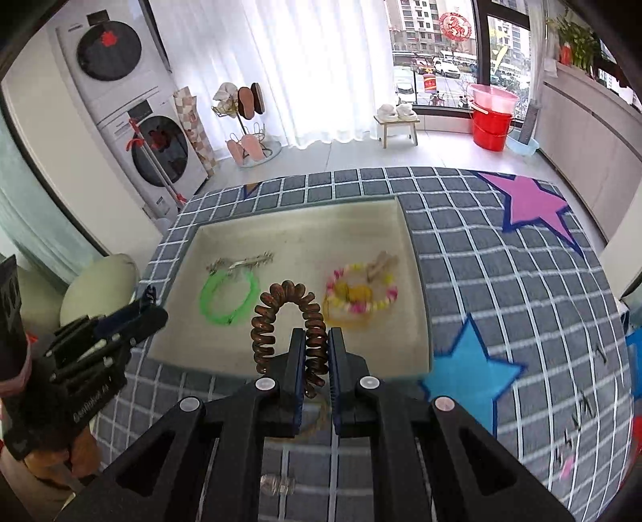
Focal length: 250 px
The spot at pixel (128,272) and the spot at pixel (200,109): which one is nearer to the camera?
The spot at pixel (128,272).
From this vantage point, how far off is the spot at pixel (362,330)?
22.6 centimetres.
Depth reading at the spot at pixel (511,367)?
16.6 centimetres.
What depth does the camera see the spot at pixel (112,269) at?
50.1 centimetres.
